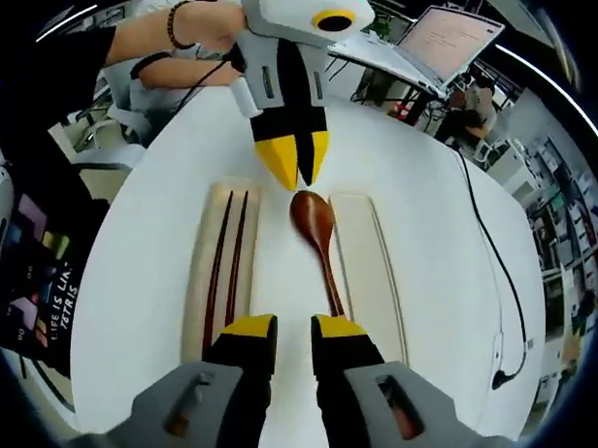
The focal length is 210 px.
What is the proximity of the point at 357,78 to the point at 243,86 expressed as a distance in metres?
1.82

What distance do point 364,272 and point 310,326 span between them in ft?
0.24

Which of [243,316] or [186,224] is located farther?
[186,224]

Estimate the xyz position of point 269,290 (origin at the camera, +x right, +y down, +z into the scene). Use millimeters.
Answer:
(-24, 55, 163)

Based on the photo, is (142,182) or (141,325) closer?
(141,325)

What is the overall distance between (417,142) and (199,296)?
0.45 meters

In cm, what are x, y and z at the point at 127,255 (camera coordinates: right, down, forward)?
(-16.3, 3.0, 14.3)

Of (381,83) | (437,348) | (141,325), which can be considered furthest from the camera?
(381,83)

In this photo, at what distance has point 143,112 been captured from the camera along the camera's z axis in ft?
1.33

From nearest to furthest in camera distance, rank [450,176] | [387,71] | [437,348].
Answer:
[437,348] < [387,71] < [450,176]

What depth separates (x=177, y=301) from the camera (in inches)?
5.50

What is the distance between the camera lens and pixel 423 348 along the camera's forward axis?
0.520 ft

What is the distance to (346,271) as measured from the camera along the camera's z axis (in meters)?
0.18

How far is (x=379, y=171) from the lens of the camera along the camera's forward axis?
0.27 meters

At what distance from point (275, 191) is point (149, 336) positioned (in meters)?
0.19

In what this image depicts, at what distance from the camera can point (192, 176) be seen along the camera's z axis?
0.20m

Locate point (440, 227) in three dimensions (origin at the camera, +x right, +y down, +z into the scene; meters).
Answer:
(0.204, 0.005, 0.245)

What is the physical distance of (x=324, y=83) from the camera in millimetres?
145

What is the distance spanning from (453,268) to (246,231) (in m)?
0.27

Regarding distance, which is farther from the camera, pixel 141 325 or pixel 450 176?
pixel 450 176

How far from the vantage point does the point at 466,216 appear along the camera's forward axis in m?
0.28

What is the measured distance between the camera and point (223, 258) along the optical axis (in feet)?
0.55
